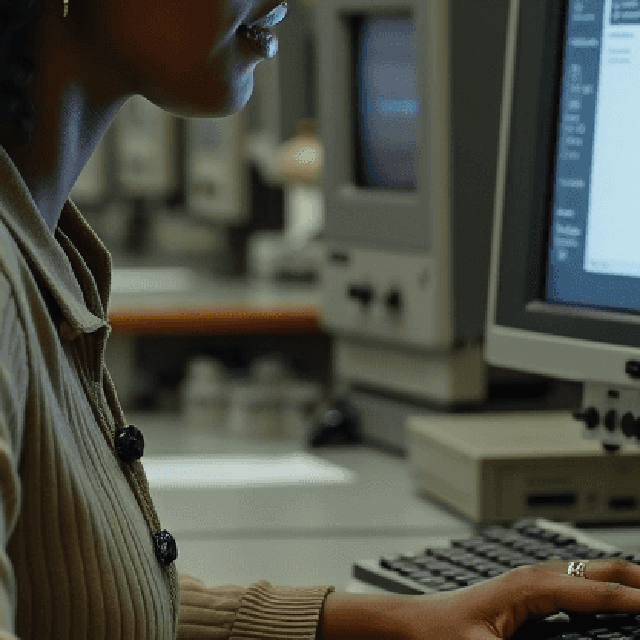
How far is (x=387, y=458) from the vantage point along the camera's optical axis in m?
2.06

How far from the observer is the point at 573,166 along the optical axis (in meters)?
1.37

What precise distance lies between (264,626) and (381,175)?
3.58 ft

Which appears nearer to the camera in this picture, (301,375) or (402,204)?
(402,204)

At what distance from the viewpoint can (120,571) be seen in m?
0.92

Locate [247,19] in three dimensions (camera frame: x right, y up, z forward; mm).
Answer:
(-41, 171, 1040)

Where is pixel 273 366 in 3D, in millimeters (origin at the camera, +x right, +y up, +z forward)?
(-58, -58, 2344)

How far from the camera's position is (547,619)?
44.0 inches

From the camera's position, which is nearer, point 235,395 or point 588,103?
point 588,103

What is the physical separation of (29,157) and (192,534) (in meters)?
0.68

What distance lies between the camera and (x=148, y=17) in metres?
0.99

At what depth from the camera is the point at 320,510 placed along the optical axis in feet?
5.73

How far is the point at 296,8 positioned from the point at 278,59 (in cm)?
12

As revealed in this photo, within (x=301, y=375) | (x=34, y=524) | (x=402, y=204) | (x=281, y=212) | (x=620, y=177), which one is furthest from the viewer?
(x=281, y=212)

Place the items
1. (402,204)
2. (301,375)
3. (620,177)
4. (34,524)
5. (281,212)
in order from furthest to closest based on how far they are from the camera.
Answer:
(281,212)
(301,375)
(402,204)
(620,177)
(34,524)

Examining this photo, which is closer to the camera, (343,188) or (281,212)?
(343,188)

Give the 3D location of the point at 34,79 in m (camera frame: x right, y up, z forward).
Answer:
(-0.15, 0.13, 0.99)

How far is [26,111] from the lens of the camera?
3.10ft

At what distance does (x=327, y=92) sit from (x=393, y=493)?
62 centimetres

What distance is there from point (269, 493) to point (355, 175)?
52cm

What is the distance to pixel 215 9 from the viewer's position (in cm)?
100

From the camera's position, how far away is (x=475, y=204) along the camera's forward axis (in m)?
2.01

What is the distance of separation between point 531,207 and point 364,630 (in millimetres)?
393
